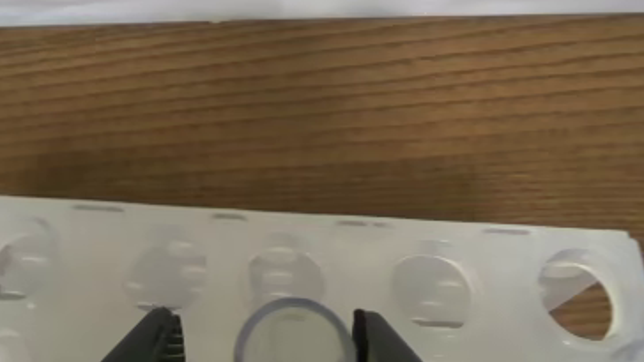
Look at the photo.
Checking: how far is the surface at (549, 181) from my camera right now?
[A] 245 mm [B] 413 mm [C] 145 mm [D] 696 mm
Answer: A
How far is it from the surface at (549, 181) over to the rack @ (82, 225)?
[A] 188 mm [B] 112 mm
Answer: A
What distance is the surface at (575, 75) from the camera at?
[A] 391 mm [B] 188 mm [C] 271 mm
Answer: C
From where this photo was taken, how far away is the rack @ (82, 225)?
[A] 274 mm [B] 593 mm [C] 127 mm
Answer: C
Report the depth value at the surface at (406, 50).
[A] 270 mm [B] 458 mm [C] 777 mm [D] 1319 mm
Answer: A
